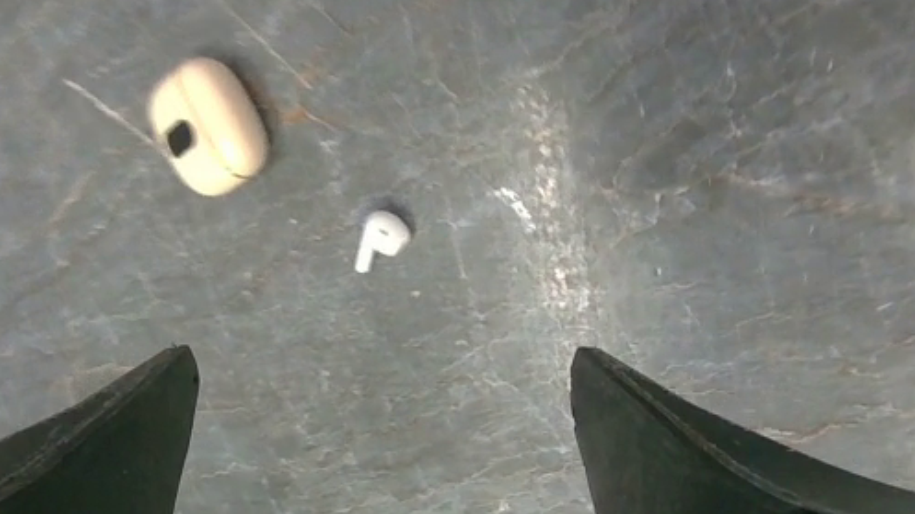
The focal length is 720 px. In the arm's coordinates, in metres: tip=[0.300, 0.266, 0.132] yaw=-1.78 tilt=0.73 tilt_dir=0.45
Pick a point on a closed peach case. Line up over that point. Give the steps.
Closed peach case: at (208, 128)
Spot straight below the gripper: (558, 224)
Offset right in the image ~ -0.135 m
Offset up in the image ~ 0.030 m
Image right, in the arm's axes = (cos(yaw), sin(yaw)) = (cos(-1.78), sin(-1.78)) = (-0.208, -0.978)
Image up, in the arm's axes = (-sin(yaw), cos(yaw)) = (0.978, -0.208)
Move = offset right * image right + offset up * image up = -0.135 * (-0.208, -0.978) + 0.030 * (0.978, -0.208) = (0.057, 0.126) m
Goal = tip + move = (0.300, 0.266) + (0.057, 0.126) = (0.357, 0.392) m
Distance to move = sqrt(0.057**2 + 0.126**2) = 0.138 m
Lined up before moving (within 0.02 m)? 0.138 >= 0.02, so no
